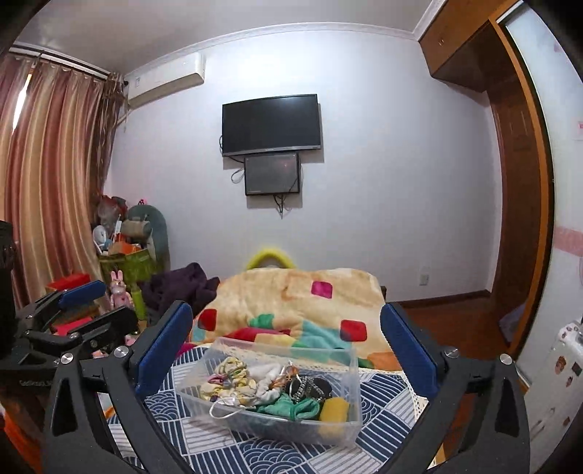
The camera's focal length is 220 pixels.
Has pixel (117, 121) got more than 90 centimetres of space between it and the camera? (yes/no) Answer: yes
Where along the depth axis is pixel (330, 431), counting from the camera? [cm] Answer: It's 20 centimetres away.
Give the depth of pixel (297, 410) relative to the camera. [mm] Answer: Maybe 216 millimetres.
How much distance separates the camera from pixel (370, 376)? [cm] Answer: About 35 centimetres from the camera.
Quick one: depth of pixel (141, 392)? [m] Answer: Roughly 0.06 metres.
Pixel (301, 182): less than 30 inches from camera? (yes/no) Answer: no
